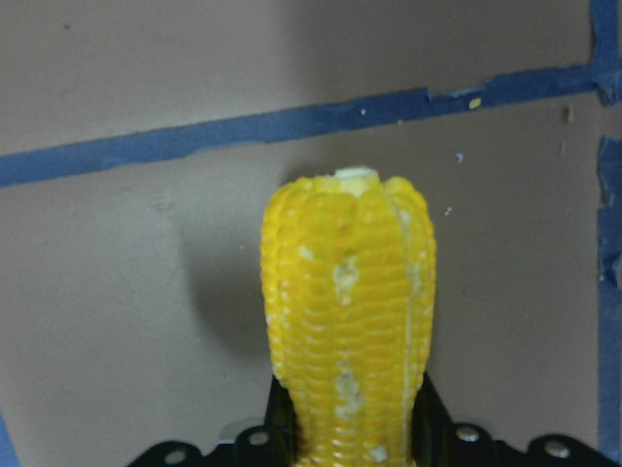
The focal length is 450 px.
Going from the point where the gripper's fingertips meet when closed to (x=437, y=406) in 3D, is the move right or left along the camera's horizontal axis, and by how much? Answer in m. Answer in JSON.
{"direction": "right", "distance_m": 0.023}

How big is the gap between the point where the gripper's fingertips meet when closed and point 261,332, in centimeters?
3.9

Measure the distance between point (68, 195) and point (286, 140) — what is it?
3.03 inches

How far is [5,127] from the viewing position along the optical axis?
5.81 inches

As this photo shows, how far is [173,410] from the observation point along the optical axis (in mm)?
175

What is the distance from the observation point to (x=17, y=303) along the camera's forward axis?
16.1 centimetres

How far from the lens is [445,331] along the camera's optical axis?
6.91 inches

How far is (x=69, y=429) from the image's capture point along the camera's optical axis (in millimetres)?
174

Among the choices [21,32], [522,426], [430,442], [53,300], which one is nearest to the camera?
[430,442]

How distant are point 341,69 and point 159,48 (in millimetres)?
60

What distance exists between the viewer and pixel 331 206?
4.53 inches

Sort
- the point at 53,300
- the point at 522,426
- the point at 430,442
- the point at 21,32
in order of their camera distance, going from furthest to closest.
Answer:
1. the point at 522,426
2. the point at 53,300
3. the point at 21,32
4. the point at 430,442

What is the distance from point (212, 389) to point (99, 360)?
43 millimetres

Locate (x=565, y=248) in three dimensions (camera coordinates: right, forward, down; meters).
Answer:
(0.095, 0.171, 0.006)

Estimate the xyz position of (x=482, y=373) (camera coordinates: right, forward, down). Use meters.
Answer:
(0.067, 0.181, 0.057)

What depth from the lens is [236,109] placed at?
0.151 m

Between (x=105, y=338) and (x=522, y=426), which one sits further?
(x=522, y=426)

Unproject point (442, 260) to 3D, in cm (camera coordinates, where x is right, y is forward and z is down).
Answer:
(4.8, 16.9, 1.0)

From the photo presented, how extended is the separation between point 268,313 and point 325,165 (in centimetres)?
5.6

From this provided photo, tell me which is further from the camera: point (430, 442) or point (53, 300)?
point (53, 300)

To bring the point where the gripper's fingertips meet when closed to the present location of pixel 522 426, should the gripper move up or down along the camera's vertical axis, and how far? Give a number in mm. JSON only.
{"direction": "down", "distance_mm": 23}

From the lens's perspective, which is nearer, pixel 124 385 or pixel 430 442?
pixel 430 442

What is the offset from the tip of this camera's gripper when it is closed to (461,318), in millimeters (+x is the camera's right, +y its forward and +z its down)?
(45, 14, -25)

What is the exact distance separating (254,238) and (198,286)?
0.089 feet

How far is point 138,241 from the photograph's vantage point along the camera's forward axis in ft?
0.523

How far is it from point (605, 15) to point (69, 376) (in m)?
0.231

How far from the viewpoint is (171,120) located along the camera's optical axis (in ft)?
0.494
